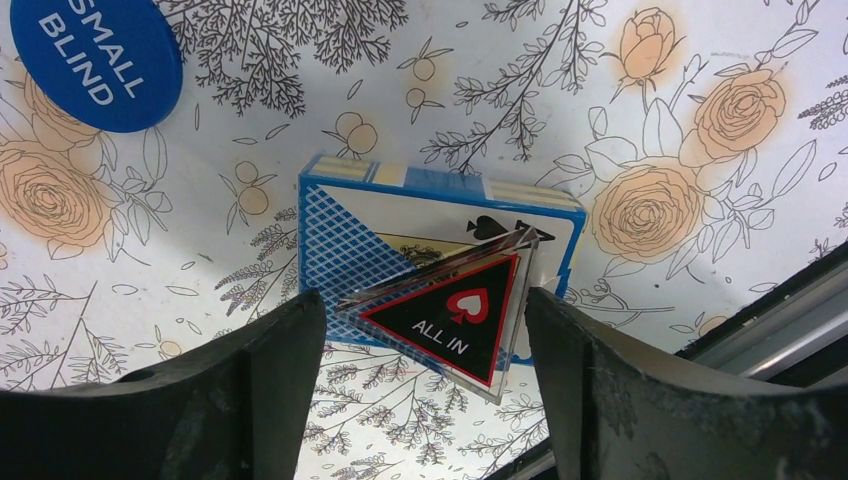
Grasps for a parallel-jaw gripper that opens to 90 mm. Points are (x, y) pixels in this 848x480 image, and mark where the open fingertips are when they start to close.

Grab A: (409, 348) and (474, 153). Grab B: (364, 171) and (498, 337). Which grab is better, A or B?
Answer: A

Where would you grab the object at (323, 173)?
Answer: [[320, 306], [538, 347]]

